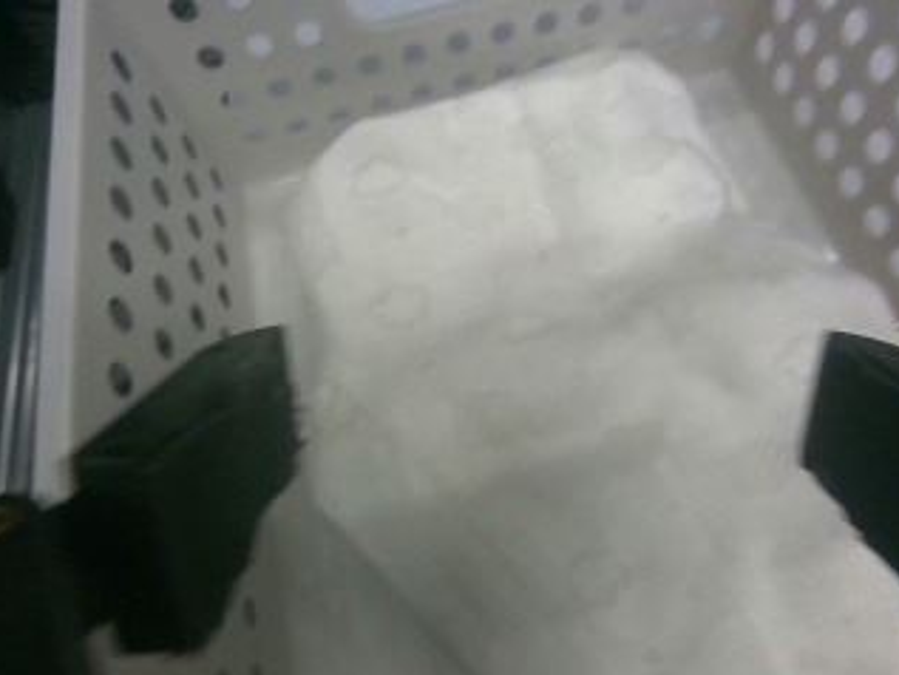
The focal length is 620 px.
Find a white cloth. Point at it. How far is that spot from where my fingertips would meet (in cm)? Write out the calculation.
Where the fingertips would meet: at (549, 377), depth ≈ 11.2 cm
White cloth: at (557, 333), depth ≈ 17.1 cm
Ahead = object depth - fingertip depth = 17.1 - 11.2 = 5.9 cm
Right of the fingertips ≈ 0.8 cm
Down from the fingertips ≈ -0.9 cm
Total distance = √(ahead² + right² + down²) = √(5.9² + 0.8² + (-0.9)²) = 6.0 cm
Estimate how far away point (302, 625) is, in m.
0.163
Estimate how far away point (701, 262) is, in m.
0.178
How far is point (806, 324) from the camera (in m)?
0.159
